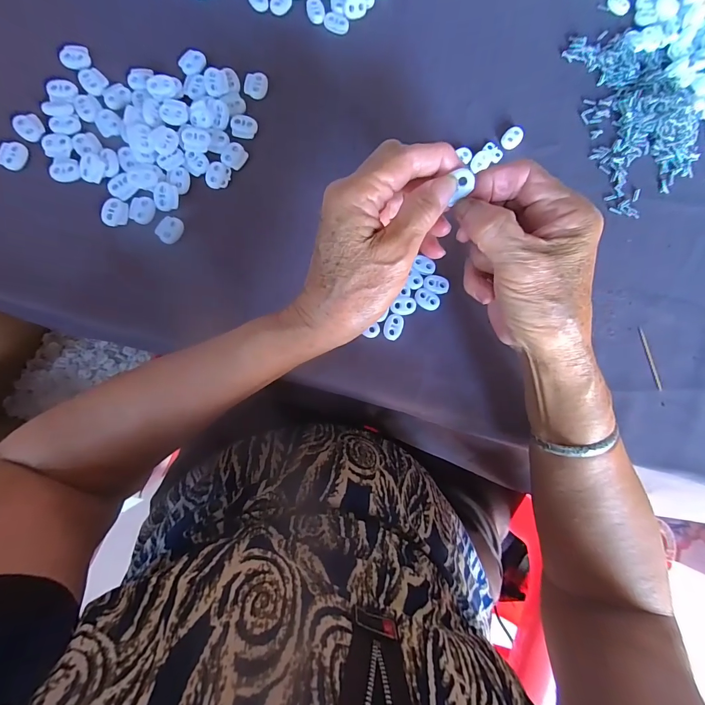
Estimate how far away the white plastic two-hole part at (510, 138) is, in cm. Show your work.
Edges: (521, 128), (502, 147)
True size: about 2.5 cm
Size in pixels = sqrt((521 - 502)^2 + (147 - 128)^2) = 27 px
Focal length: about 360 px
Distance from the camera = focal length * true size / size in pixels = 360 * 2.5 / 27 = 33.3 cm
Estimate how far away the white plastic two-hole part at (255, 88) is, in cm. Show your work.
Edges: (257, 72), (257, 100)
True size: about 2.5 cm
Size in pixels = 100 - 72 = 28 px
Distance from the camera = focal length * true size / size in pixels = 360 * 2.5 / 28 = 32.1 cm
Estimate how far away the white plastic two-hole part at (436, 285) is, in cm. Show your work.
Edges: (423, 284), (449, 284)
True size: about 2.3 cm
Size in pixels = 449 - 423 = 26 px
Distance from the camera = focal length * true size / size in pixels = 360 * 2.3 / 26 = 31.8 cm
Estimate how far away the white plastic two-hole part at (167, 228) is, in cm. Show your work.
Edges: (179, 218), (161, 241)
True size: about 2.4 cm
Size in pixels = sqrt((179 - 161)^2 + (241 - 218)^2) = 29 px
Distance from the camera = focal length * true size / size in pixels = 360 * 2.4 / 29 = 29.8 cm
